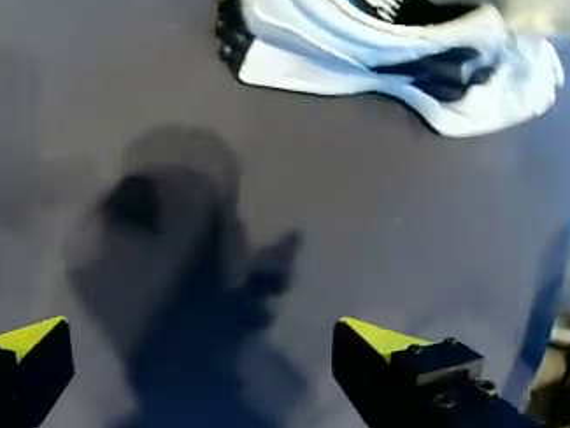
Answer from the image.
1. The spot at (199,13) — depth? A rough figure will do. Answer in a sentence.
I'd say 8 inches.
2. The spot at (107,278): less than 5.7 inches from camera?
No.
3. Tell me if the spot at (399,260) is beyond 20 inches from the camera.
No.
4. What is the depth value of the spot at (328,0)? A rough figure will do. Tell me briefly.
6 inches.
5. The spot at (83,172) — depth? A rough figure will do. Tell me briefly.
8 inches from the camera.
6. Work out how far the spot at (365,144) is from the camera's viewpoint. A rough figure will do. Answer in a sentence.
I'd say 10 inches.
